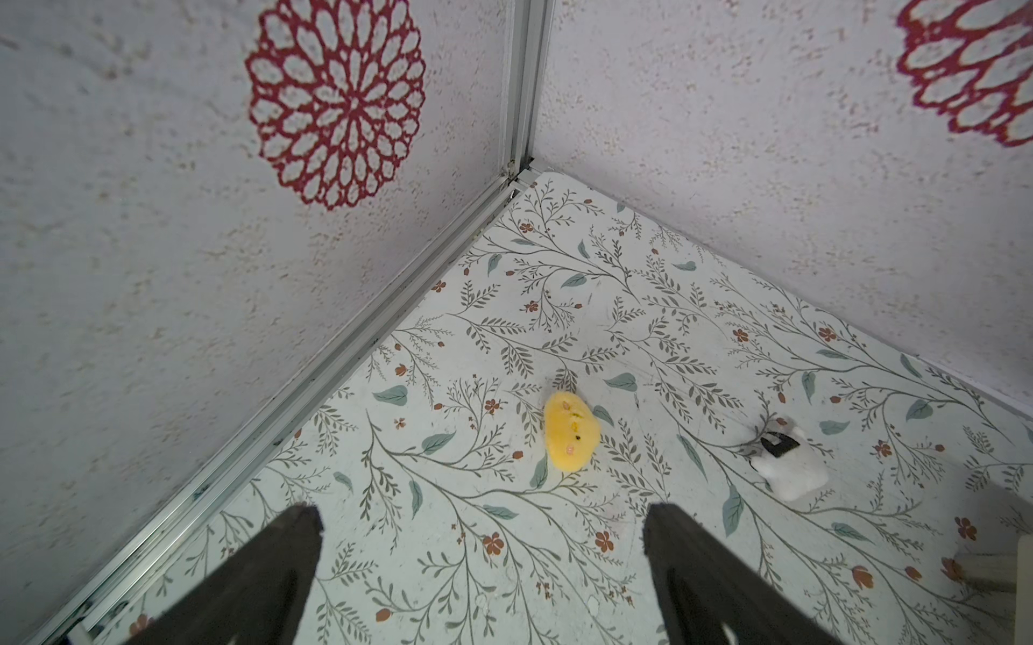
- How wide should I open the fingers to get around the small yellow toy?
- roughly 0.048 meters
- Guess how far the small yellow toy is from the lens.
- roughly 0.307 meters
